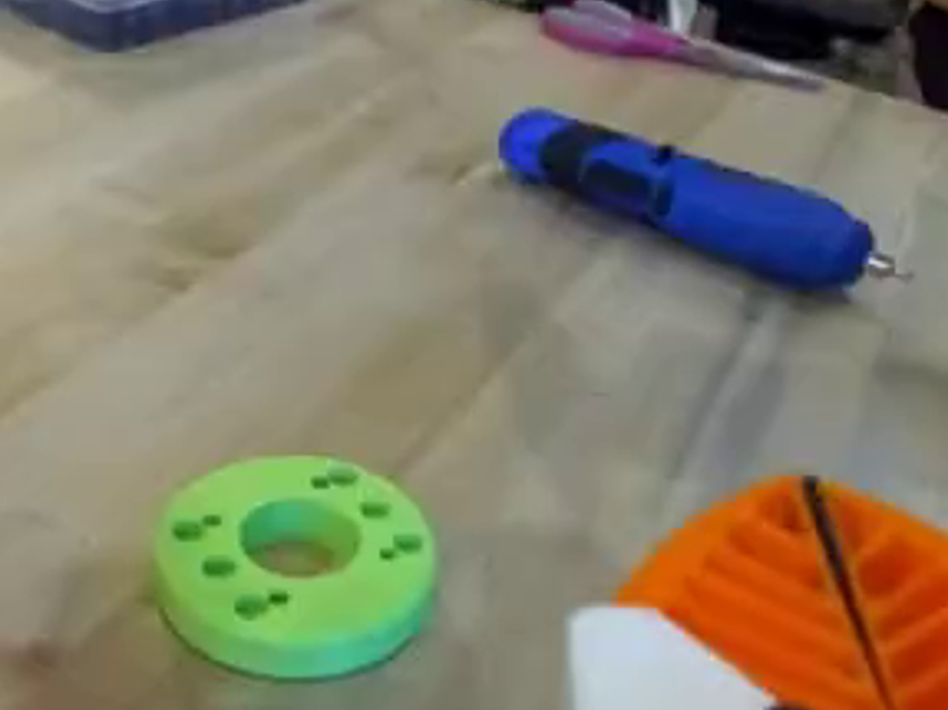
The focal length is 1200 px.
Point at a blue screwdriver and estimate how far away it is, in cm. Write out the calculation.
Pixel: (764, 226)
Opposite edges: (504, 128), (897, 276)
Span in the image = √((897 − 504)² + (276 − 128)²) = 420 px
Actual span ≈ 22.7 cm
Depth = focal length × actual span ÷ span in the image = 1200 × 22.7 ÷ 420 = 64.9 cm
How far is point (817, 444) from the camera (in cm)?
51.1
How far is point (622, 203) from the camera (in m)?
0.63
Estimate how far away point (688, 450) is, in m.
0.49
